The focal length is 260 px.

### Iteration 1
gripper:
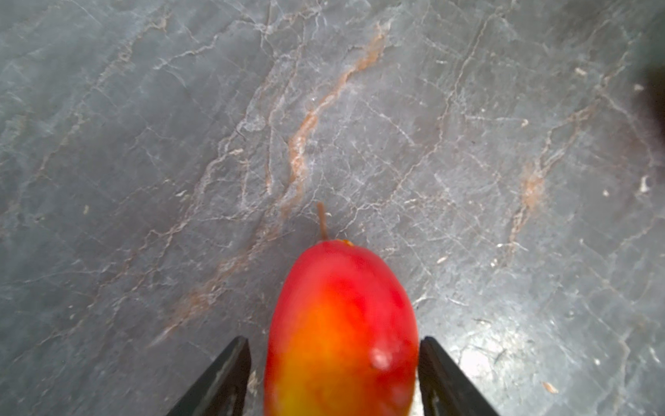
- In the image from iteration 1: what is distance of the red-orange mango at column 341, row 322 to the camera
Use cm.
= 7.3

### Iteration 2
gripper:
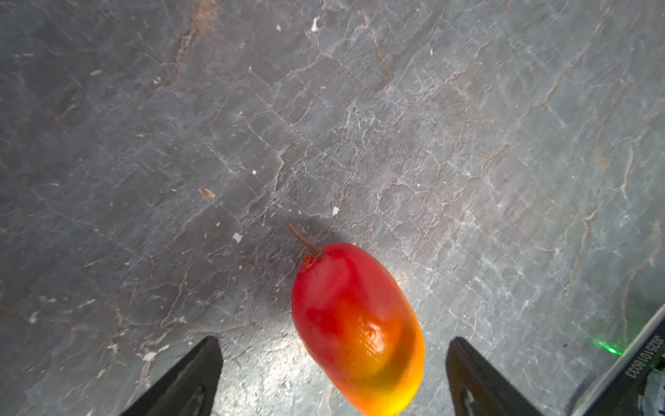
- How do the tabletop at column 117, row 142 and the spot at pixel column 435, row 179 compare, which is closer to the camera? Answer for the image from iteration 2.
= tabletop at column 117, row 142

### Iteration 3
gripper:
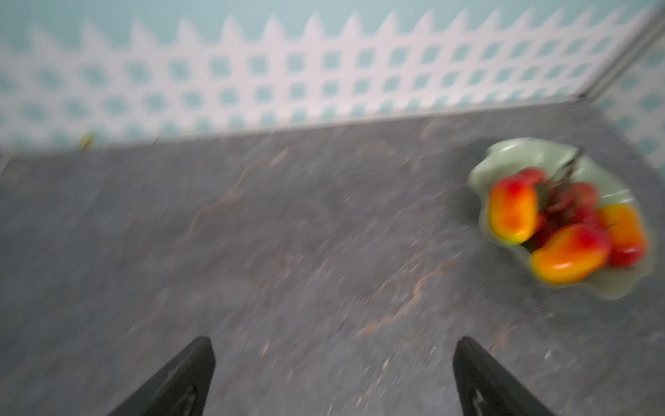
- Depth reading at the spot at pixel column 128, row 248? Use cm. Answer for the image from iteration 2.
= 12.0
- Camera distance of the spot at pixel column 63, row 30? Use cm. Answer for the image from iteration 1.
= 13.0
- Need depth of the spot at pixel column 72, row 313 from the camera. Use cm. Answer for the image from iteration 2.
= 11.5
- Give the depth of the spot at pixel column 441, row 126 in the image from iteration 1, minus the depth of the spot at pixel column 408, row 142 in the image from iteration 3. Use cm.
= -34.6
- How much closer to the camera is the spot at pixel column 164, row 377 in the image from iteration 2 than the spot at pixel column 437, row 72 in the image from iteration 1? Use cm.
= 5.9
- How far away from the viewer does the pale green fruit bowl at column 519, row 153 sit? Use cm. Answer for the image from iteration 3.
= 41.0
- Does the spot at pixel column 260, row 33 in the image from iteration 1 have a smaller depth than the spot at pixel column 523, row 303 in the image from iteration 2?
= Yes.
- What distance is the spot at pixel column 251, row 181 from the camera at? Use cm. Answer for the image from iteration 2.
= 13.3
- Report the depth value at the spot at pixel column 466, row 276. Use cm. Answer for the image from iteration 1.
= 11.9
